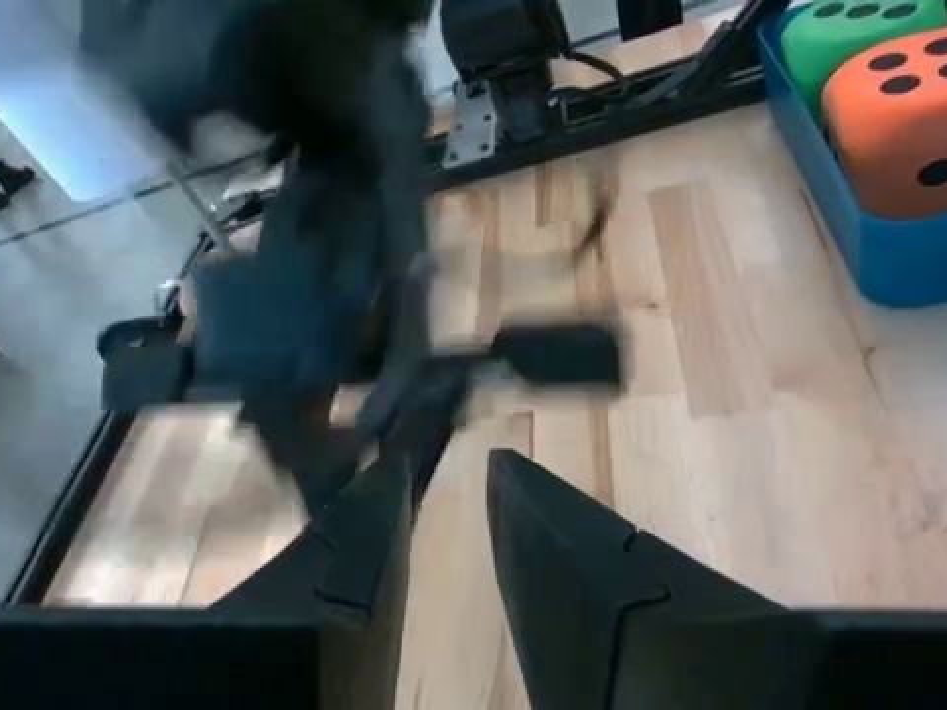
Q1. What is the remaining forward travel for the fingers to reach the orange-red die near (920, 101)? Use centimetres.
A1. Still 25.7 centimetres.

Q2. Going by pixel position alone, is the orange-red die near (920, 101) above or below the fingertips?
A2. In the camera image, the orange-red die near (920, 101) is above the fingertips.

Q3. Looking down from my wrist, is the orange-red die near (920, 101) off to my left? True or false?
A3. False

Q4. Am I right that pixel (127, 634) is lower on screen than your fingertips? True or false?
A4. True.

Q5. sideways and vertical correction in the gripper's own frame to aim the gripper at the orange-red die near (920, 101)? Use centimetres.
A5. It's 26.1 centimetres to the right and 7.0 centimetres up.

